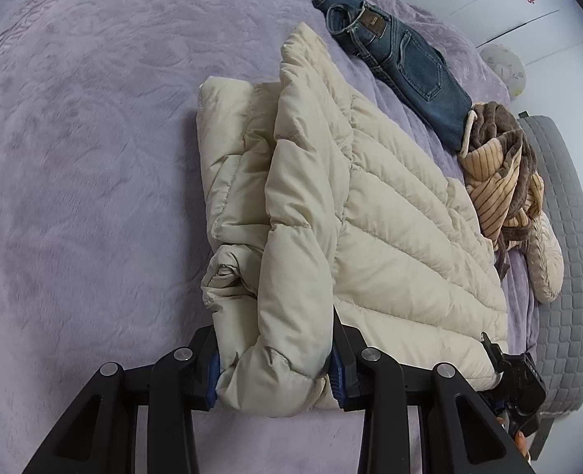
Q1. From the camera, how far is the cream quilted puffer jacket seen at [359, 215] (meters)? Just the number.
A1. 0.148

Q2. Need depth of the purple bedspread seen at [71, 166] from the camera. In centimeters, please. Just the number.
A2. 11.3

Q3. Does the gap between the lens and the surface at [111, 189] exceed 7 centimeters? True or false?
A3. true

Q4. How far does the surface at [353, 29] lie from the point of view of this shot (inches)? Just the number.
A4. 11.1

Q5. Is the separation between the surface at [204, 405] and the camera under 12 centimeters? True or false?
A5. true

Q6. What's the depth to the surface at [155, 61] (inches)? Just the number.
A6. 6.0

